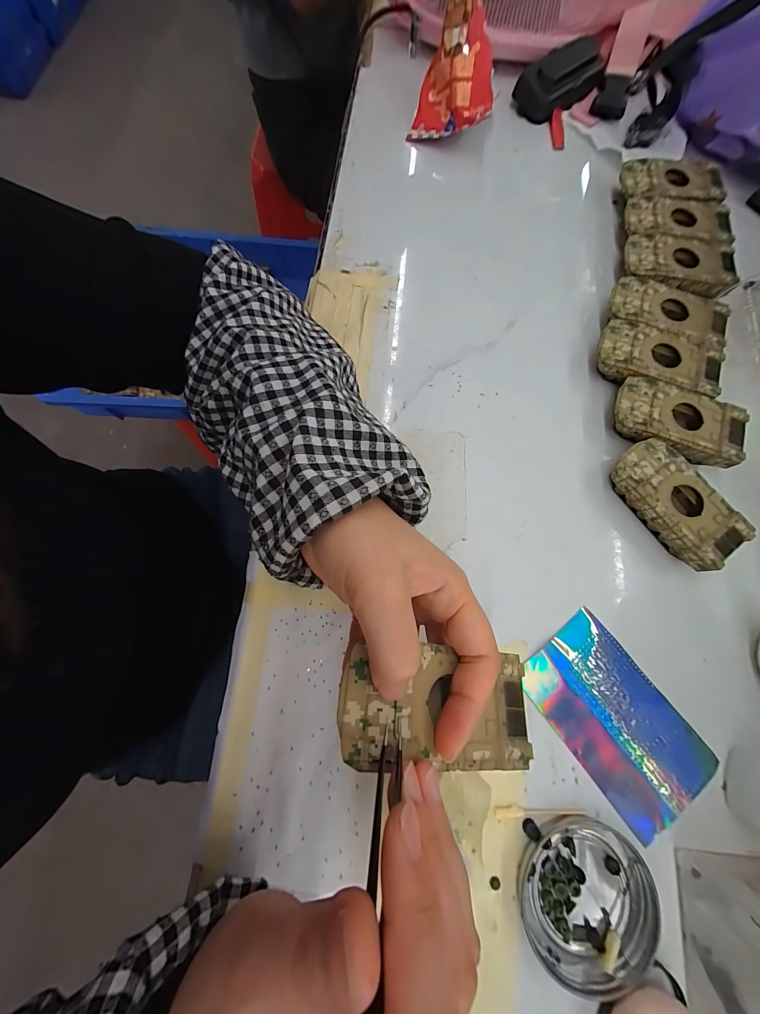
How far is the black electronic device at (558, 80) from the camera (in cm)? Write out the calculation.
Endpoints: (515, 108), (600, 55)
True size ≈ 11.1 cm
Apparent size = sqrt((600 - 515)^2 + (108 - 55)^2) = 100 px
Focal length ≈ 320 px
Distance = focal length * true size / apparent size = 320 * 11.1 / 100 = 35.5 cm
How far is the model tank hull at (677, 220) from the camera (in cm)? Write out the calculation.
Endpoints: (622, 214), (730, 223)
True size ≈ 10.7 cm
Apparent size = sqrt((730 - 622)^2 + (223 - 214)^2) = 108 px
Distance = focal length * true size / apparent size = 320 * 10.7 / 108 = 31.7 cm
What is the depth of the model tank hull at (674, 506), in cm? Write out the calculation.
Endpoints: (623, 453), (728, 557)
True size ≈ 11.3 cm
Apparent size = sqrt((728 - 623)^2 + (557 - 453)^2) = 148 px
Distance = focal length * true size / apparent size = 320 * 11.3 / 148 = 24.4 cm
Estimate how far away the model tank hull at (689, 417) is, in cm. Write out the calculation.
Endpoints: (615, 401), (744, 444)
True size ≈ 11.1 cm
Apparent size = sqrt((744 - 615)^2 + (444 - 401)^2) = 136 px
Distance = focal length * true size / apparent size = 320 * 11.1 / 136 = 26.1 cm
